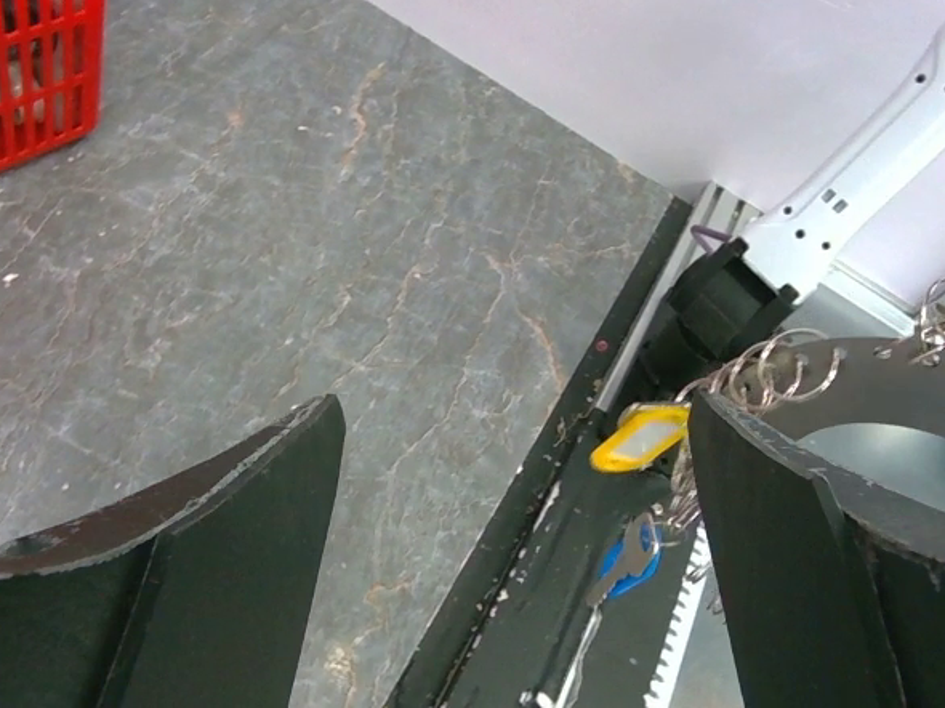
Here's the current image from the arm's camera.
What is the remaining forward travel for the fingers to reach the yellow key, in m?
0.162 m
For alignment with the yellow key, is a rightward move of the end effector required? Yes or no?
yes
